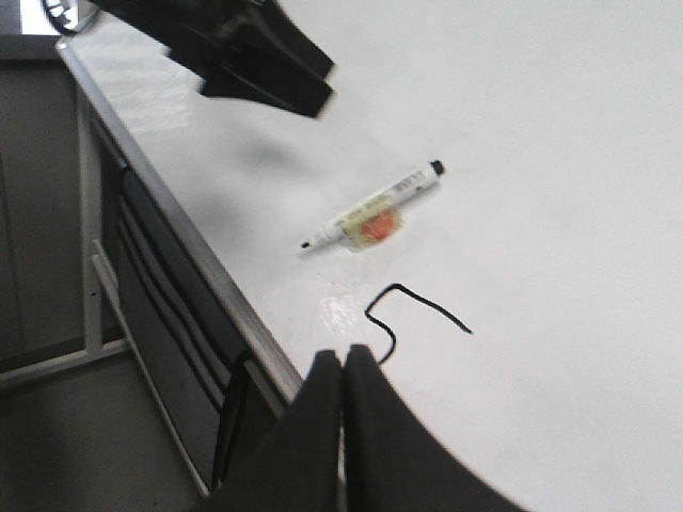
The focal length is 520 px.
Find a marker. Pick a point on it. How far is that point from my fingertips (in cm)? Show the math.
Where the fingertips would meet: pixel (348, 386), depth ~ 11.7 cm
Marker: pixel (421, 180), depth ~ 41.4 cm
Forward = object depth - fingertip depth = 41.4 - 11.7 = 29.7 cm
Right of the fingertips ~ 5.9 cm
Down from the fingertips ~ -8.2 cm
Total distance = sqrt(forward**2 + right**2 + down**2) = sqrt(29.7**2 + 5.9**2 + (-8.2)**2) = 31.4 cm
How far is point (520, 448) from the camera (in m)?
0.322
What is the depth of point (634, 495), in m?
0.289
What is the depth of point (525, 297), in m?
0.355
